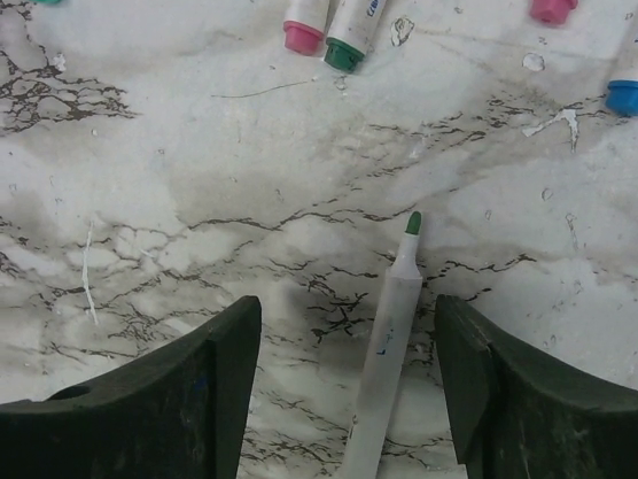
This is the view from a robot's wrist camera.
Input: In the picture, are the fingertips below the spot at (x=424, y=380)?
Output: No.
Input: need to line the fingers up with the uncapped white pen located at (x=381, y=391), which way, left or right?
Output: Right.
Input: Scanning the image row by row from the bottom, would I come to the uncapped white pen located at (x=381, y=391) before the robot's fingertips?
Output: Yes.
